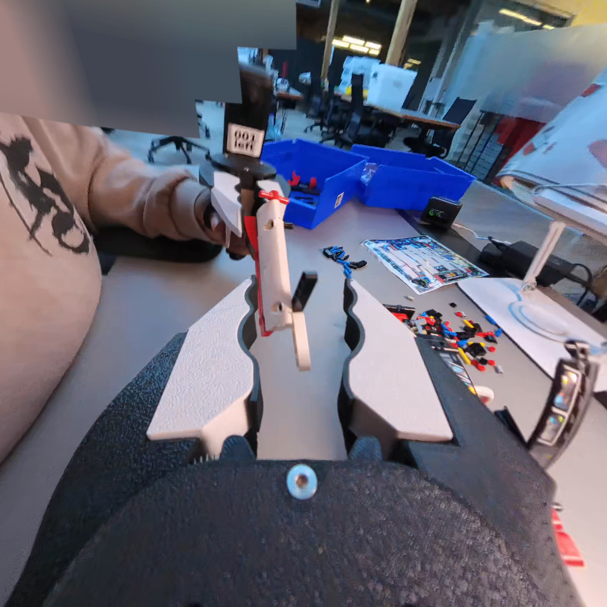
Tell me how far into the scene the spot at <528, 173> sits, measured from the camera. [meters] 0.367 m
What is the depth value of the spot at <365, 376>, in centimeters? 7.6 cm
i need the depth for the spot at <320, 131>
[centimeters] 490.8 cm
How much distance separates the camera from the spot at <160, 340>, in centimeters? 27.6 cm
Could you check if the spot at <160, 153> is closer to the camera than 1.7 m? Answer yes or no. no
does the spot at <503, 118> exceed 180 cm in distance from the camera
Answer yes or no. yes
